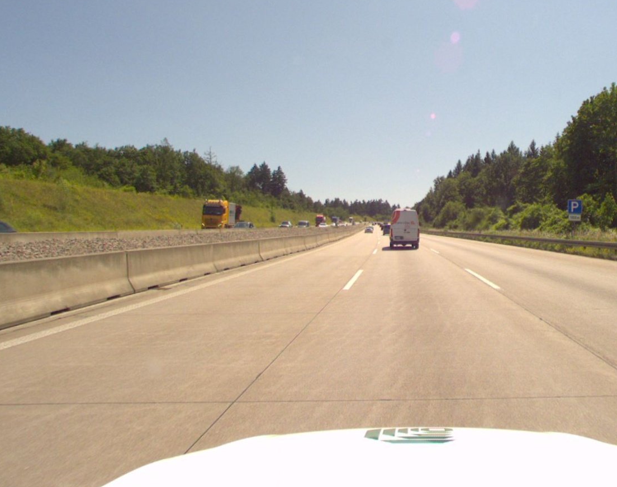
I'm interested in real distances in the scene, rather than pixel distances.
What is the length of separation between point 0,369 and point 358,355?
4.00 metres

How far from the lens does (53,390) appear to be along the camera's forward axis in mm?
5737

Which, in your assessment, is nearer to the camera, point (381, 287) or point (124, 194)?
point (381, 287)

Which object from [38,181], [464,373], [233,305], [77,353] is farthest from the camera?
[38,181]

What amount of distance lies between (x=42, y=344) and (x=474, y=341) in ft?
18.9

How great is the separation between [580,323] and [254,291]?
26.6ft

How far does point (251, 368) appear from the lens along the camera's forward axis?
6.15m

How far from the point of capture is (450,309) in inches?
383

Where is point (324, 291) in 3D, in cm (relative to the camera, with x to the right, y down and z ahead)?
(50, 113, 1330)

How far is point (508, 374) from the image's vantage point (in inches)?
208

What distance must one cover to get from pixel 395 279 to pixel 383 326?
7.46 metres

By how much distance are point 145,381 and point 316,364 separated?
1.71 m

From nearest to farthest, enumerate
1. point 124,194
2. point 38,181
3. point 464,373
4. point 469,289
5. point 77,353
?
point 464,373, point 77,353, point 469,289, point 38,181, point 124,194

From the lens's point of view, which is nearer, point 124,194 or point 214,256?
point 214,256

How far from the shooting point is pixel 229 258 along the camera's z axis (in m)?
21.6

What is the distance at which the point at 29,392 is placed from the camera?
5.79m

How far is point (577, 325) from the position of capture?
7607mm

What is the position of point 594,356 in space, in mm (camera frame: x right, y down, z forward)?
(3254, 1268, 5719)

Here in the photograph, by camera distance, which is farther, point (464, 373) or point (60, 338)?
point (60, 338)

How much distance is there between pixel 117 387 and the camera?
566 cm

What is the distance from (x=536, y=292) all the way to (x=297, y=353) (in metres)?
7.07

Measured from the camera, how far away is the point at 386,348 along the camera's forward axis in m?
6.81

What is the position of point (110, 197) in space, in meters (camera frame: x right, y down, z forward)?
(-24.38, -5.94, 74.84)
